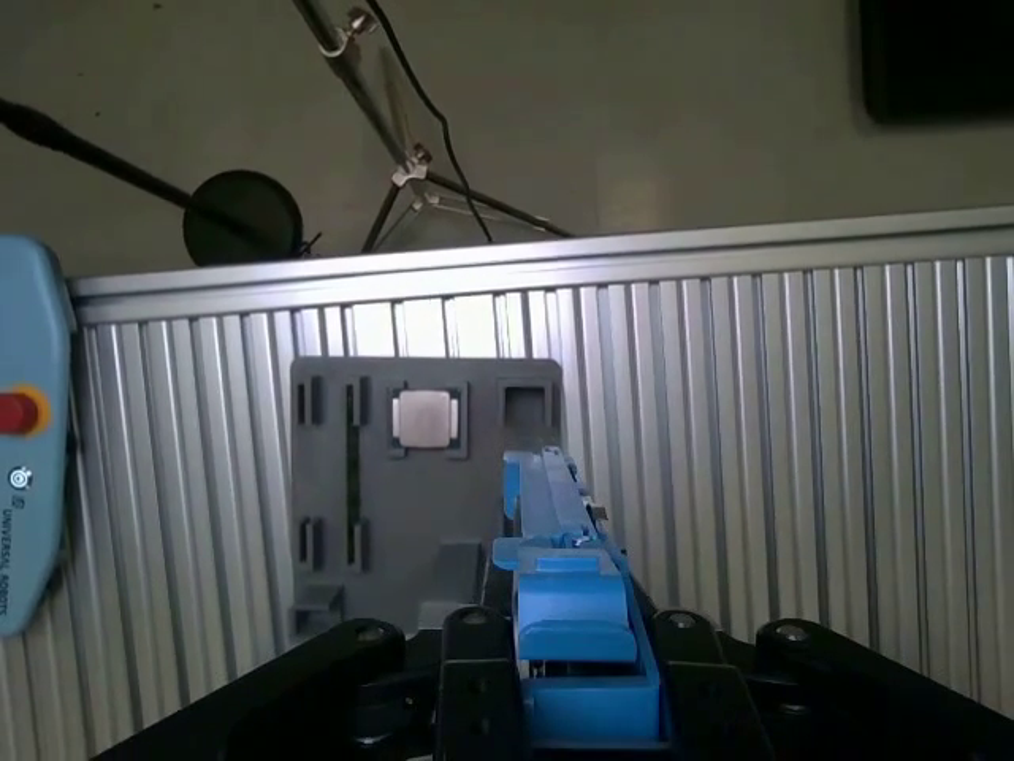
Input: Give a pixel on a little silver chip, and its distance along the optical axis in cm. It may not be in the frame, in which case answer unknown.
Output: <425, 419>, 46.8 centimeters
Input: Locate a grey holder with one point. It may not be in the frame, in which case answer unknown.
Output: <341, 522>
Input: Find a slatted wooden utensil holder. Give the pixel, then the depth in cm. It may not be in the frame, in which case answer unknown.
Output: unknown
